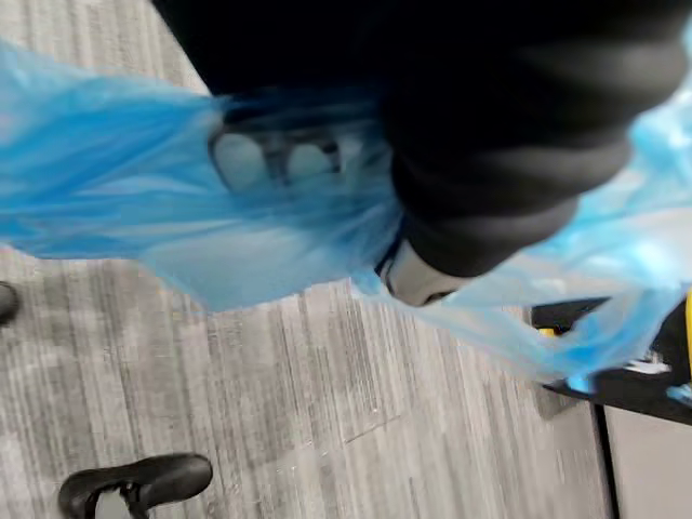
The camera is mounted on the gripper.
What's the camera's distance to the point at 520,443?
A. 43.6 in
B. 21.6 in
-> A
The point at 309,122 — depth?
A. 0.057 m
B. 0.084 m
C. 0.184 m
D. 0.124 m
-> B
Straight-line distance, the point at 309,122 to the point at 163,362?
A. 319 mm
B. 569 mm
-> B
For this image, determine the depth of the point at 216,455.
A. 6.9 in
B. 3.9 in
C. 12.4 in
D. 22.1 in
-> D
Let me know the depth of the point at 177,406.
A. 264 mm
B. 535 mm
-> B
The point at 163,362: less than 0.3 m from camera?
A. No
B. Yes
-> A
